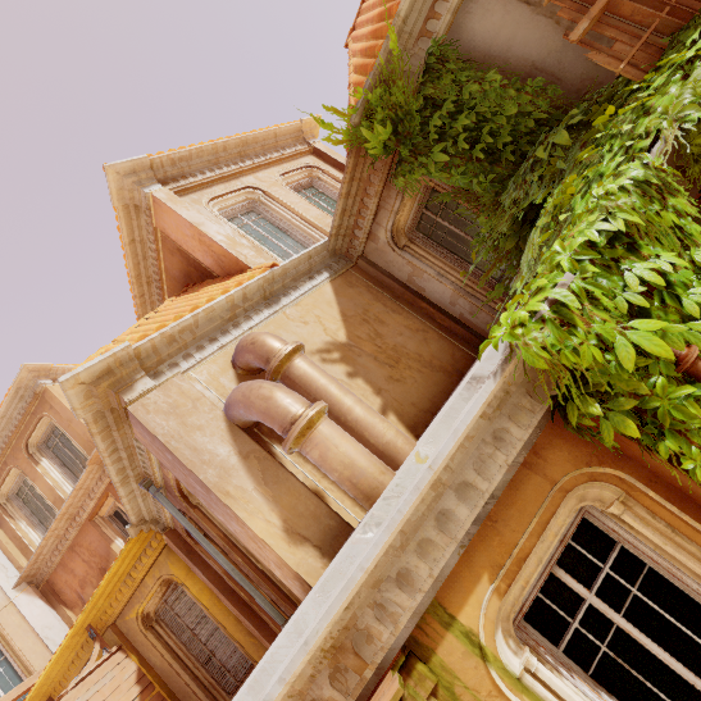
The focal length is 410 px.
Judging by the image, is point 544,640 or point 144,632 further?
point 144,632

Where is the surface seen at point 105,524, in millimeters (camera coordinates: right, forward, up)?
(-7845, 13709, -5553)

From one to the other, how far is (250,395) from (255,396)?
9 cm

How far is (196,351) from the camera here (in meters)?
6.40

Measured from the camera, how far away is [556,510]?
10.2ft

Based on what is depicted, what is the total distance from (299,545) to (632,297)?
4244mm

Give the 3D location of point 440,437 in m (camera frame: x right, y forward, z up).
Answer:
(0.70, 3.19, -0.67)

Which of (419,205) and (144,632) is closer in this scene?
(419,205)

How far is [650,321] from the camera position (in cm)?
273

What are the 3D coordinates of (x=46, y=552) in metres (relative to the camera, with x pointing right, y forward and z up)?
(-9.81, 13.91, -6.50)

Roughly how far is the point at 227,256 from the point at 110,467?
416 cm

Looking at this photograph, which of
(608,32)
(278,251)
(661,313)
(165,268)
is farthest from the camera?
(165,268)

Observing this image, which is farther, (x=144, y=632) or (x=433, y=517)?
(x=144, y=632)

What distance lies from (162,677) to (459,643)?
413 inches

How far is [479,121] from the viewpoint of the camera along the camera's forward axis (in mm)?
5835

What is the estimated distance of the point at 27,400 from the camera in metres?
14.2

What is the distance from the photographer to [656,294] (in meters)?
2.86

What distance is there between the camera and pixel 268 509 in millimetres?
5087

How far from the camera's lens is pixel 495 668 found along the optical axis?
2883mm

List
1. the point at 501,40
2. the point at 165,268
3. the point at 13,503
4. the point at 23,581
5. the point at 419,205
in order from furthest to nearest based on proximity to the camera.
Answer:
the point at 13,503
the point at 23,581
the point at 165,268
the point at 419,205
the point at 501,40

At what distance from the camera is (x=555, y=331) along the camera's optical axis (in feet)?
8.83

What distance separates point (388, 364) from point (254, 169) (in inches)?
256

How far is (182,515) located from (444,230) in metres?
7.14
